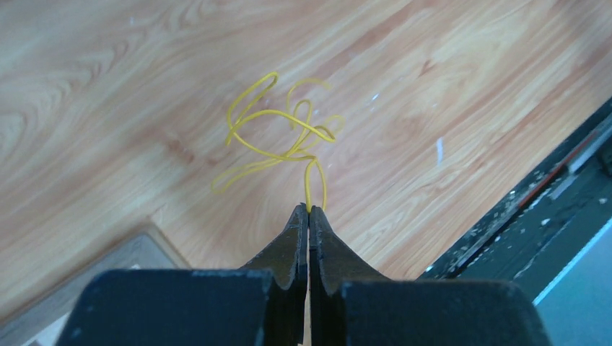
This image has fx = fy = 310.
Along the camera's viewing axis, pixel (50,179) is 262 mm out.
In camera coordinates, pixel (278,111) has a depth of 312 mm.
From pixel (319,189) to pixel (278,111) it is 92 mm.
